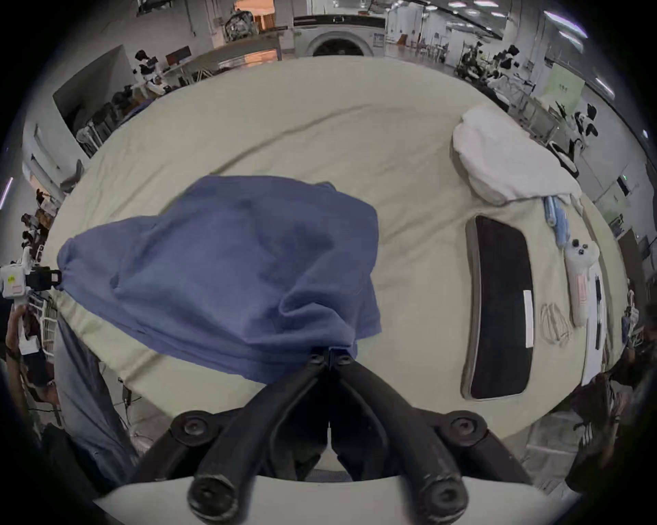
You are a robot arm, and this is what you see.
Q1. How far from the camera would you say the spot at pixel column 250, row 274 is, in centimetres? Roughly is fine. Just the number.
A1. 14

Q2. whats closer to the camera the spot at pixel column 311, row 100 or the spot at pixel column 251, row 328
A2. spot at pixel column 251, row 328

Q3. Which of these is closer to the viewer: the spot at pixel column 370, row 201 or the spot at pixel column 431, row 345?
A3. spot at pixel column 431, row 345

